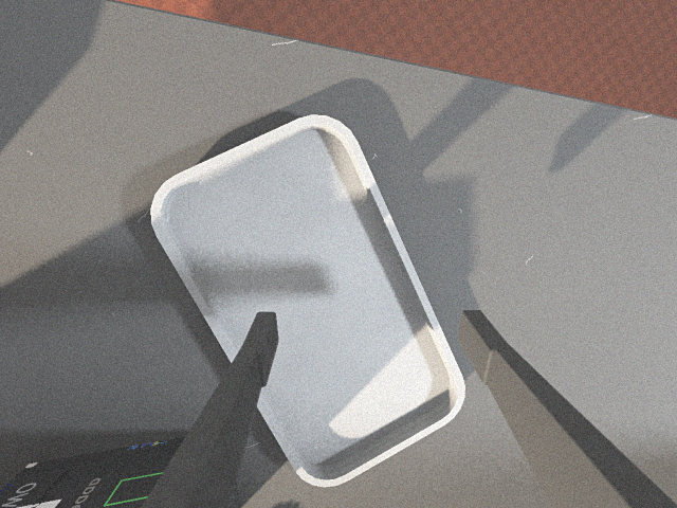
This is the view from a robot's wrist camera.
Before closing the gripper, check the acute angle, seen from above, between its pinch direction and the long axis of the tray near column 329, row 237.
approximately 65 deg
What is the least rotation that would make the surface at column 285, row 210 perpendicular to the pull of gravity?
approximately 0 deg
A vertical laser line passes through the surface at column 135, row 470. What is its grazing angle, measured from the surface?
approximately 0 deg
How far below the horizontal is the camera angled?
approximately 80 deg
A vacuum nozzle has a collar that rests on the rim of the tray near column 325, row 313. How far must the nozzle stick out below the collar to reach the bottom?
approximately 0.8 cm
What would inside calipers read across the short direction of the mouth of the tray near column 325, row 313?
approximately 7.9 cm
